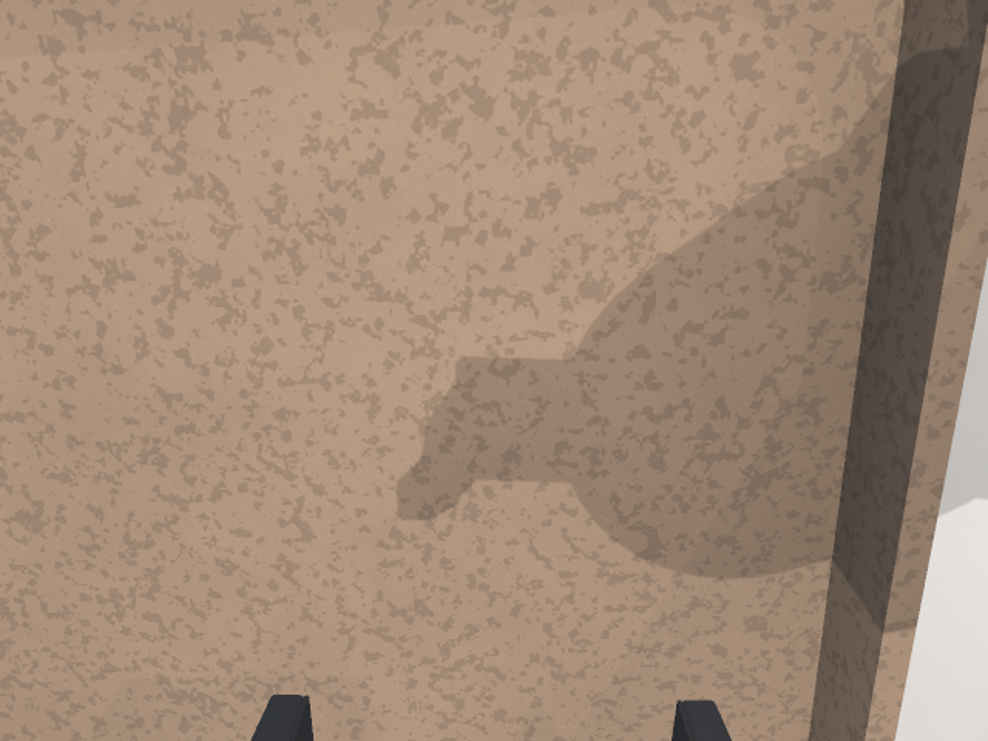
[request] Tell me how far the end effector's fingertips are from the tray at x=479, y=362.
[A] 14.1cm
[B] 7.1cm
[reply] B
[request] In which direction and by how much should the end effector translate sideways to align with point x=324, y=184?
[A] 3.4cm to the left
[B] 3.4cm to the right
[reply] A
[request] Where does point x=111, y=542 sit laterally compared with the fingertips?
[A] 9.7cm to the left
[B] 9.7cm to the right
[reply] A
